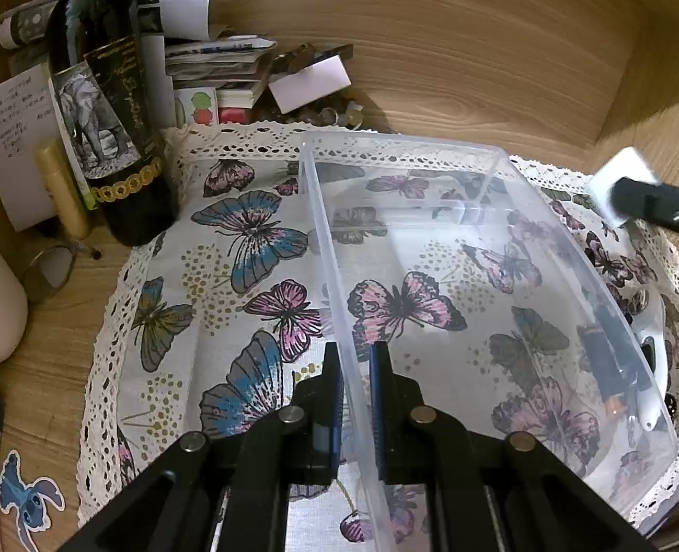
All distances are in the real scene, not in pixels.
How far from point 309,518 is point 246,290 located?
0.467 feet

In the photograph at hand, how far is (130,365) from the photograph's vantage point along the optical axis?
0.16 meters

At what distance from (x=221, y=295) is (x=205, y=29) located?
0.21 meters

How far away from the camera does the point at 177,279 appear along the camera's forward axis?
205 mm

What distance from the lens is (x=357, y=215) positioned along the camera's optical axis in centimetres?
25.9

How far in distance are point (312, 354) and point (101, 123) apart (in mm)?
203

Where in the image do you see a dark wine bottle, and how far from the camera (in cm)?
(106, 106), 14.3 cm

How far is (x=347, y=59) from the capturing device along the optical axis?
30.4 cm

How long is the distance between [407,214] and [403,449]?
22.4 centimetres

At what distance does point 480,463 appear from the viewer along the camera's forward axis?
6.3 centimetres

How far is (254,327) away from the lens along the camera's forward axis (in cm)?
18.7

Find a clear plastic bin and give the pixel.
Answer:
(488,268)

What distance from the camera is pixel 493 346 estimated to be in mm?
194

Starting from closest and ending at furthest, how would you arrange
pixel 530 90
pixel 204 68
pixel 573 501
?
1. pixel 573 501
2. pixel 204 68
3. pixel 530 90

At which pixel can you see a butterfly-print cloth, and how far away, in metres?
(248,248), 0.226 metres

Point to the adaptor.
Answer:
[624,165]

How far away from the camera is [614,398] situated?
158mm

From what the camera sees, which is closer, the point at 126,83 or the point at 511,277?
the point at 126,83

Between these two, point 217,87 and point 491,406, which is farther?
point 217,87

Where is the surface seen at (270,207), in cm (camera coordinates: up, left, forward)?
(5.5, 5.6, 25.4)

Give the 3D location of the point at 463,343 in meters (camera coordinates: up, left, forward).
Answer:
(-0.044, -0.080, 0.194)
